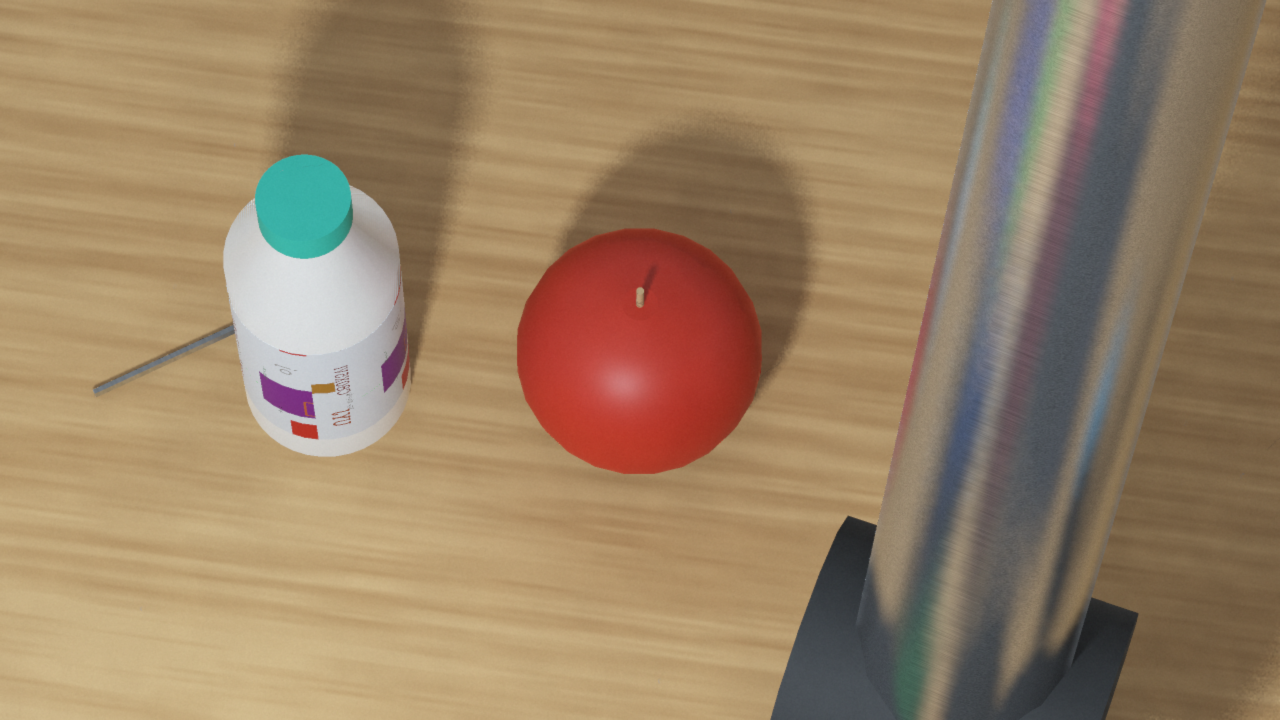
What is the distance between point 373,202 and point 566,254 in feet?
0.251

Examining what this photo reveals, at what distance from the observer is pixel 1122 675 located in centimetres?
154.1

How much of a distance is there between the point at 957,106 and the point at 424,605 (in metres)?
0.261

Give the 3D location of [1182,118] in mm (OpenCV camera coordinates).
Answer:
(132, -59, 1135)

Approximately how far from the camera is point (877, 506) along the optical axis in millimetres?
1565

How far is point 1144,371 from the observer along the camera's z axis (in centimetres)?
123.5

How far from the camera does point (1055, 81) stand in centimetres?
112.7

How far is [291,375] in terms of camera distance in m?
1.511

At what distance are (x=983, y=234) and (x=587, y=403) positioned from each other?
343mm

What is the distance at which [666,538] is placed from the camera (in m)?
1.560

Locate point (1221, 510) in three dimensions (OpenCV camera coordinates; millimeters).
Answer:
(195, 51, 1565)

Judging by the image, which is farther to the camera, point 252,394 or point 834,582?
point 252,394

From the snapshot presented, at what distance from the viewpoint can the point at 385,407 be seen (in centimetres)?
155.6

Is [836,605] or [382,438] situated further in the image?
[382,438]

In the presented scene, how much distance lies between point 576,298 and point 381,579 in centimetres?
11.9

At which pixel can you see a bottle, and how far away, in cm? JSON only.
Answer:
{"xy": [318, 310], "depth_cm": 147.5}

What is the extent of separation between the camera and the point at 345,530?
5.120ft

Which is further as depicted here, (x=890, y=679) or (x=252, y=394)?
(x=252, y=394)
